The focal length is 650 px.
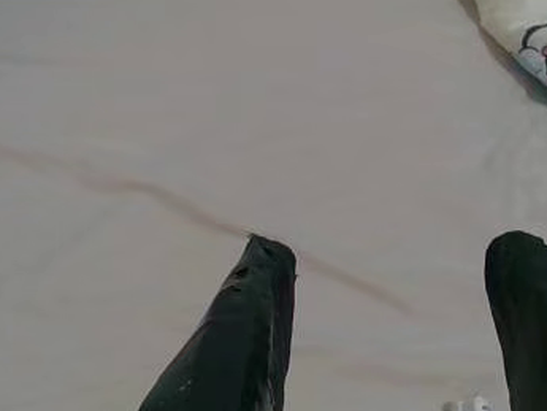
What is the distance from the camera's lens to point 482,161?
59.0 cm

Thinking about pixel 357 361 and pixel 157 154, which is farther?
pixel 157 154

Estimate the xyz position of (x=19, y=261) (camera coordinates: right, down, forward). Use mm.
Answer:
(-196, 43, 516)

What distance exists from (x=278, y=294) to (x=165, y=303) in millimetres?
411

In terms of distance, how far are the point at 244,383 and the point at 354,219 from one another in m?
0.480

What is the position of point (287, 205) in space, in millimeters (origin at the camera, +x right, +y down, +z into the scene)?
(13, 0, 554)

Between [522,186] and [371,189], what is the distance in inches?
5.42

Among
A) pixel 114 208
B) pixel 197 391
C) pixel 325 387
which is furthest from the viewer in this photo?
pixel 114 208

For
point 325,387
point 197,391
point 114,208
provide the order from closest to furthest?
point 197,391, point 325,387, point 114,208

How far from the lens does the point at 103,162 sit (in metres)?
0.590

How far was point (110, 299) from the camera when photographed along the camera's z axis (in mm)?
492

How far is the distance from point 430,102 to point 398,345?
0.285m

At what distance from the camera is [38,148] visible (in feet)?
1.975

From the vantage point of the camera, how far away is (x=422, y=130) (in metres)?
0.619

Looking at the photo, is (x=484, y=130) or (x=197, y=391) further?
(x=484, y=130)

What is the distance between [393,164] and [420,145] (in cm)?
3.9

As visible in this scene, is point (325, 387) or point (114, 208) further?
point (114, 208)

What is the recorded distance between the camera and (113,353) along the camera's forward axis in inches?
18.20

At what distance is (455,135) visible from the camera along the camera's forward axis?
24.14 inches

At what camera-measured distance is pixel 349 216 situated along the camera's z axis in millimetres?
545

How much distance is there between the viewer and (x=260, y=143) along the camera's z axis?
0.607 metres

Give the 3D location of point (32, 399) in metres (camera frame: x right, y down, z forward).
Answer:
(-0.158, 0.128, 0.439)

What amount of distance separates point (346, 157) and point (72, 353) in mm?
286
